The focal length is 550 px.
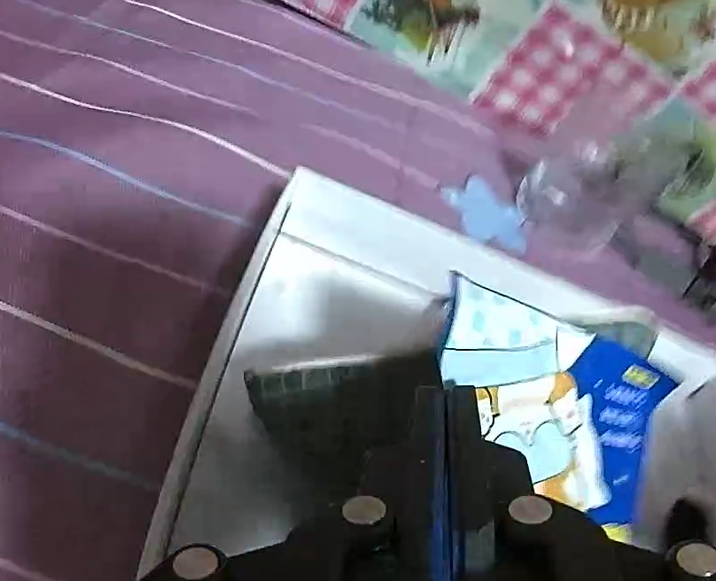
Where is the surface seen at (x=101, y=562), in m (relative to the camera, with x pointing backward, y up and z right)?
(-0.137, -0.082, -0.081)

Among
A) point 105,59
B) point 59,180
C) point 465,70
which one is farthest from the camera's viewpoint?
point 465,70

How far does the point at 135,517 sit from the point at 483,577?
12.3 centimetres

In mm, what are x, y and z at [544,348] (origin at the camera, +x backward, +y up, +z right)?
(-147, -17, 52)

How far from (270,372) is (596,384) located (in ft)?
0.33

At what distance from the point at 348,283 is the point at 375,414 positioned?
3.74 inches

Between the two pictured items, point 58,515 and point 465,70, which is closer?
point 58,515

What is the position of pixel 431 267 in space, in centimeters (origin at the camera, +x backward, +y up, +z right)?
(-24.8, 1.1, 3.4)

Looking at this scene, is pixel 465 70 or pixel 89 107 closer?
pixel 89 107

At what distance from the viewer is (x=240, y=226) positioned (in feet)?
0.80

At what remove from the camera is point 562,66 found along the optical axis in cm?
37.3

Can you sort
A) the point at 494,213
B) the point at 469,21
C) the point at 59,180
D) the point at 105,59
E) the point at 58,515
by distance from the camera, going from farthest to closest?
the point at 469,21 > the point at 494,213 > the point at 105,59 > the point at 59,180 > the point at 58,515

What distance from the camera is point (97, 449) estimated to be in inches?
6.27

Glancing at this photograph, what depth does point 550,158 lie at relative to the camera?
1.036 ft

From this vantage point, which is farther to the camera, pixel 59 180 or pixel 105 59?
pixel 105 59

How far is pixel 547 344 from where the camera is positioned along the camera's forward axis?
14.8cm

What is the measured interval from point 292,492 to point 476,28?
348 millimetres

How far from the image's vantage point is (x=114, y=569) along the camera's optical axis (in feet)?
0.45

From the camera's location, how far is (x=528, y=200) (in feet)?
1.11

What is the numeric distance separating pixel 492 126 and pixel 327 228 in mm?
221

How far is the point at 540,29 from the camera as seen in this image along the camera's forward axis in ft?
1.16

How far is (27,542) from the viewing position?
131 millimetres

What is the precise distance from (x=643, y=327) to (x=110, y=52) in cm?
31.4
